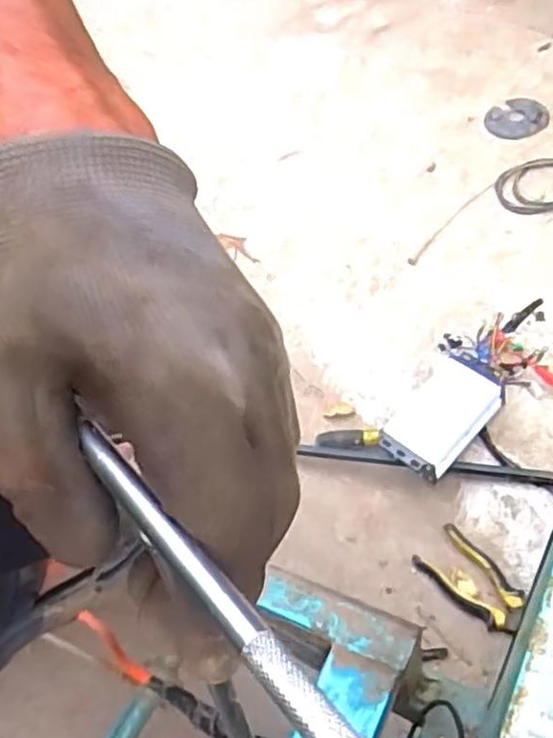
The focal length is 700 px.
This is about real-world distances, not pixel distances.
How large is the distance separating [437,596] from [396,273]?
54.1 centimetres

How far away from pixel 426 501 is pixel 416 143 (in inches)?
28.71

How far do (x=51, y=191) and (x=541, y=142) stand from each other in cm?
123.7

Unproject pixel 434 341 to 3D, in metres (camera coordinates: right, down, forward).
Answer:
(0.238, -0.041, 1.034)

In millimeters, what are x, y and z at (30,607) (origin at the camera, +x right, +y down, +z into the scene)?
(-158, 156, 477)

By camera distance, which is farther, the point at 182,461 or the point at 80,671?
the point at 80,671

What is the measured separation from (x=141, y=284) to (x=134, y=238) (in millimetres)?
16

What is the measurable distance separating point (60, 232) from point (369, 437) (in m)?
0.80

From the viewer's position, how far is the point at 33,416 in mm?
191

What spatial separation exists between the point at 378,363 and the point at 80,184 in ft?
2.89

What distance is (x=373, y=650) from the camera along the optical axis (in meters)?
0.47

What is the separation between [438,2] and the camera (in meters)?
1.71

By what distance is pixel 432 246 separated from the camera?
1163mm

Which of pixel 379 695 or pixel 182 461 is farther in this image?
pixel 379 695

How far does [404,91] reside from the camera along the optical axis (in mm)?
1395

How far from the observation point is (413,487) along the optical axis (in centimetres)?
91.7

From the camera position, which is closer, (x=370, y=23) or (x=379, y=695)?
(x=379, y=695)

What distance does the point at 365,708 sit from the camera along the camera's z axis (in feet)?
1.45

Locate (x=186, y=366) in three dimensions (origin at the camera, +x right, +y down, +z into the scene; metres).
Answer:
(-0.021, 0.000, 0.175)

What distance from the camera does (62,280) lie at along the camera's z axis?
0.19 meters

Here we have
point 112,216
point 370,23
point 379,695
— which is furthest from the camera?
point 370,23

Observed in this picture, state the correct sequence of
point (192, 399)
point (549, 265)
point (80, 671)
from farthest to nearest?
point (549, 265) > point (80, 671) > point (192, 399)

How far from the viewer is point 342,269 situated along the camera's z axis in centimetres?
115.1
